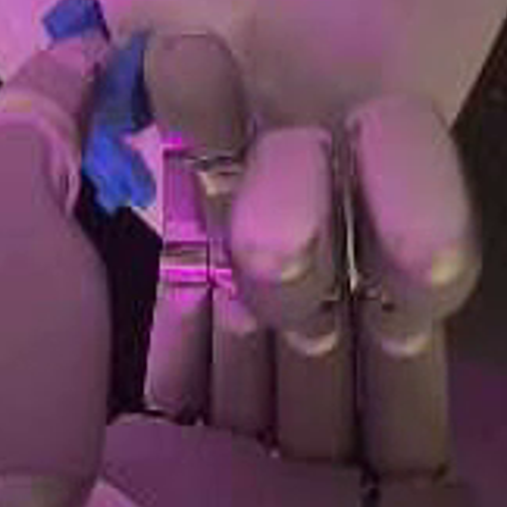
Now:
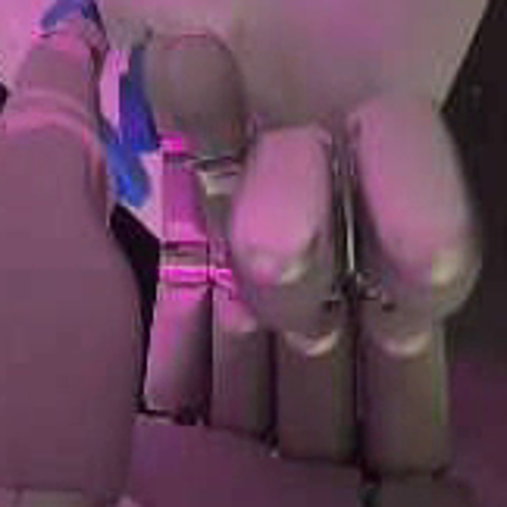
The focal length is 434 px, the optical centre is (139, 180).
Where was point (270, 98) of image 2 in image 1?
[273, 98]
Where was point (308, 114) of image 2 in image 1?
[310, 113]
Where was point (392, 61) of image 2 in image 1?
[407, 60]
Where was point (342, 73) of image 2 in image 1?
[355, 73]
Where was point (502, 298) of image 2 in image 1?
out of view
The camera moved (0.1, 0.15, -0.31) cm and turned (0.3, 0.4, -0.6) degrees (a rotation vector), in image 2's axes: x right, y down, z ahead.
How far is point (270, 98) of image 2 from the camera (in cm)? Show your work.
Same point in image 1: (273, 98)
Lens distortion: too large to triangulate
Estimated depth ≈ 11.6 cm
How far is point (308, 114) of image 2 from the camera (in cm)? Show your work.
Same point in image 1: (310, 113)
Lens distortion: too large to triangulate
Estimated depth ≈ 10.9 cm
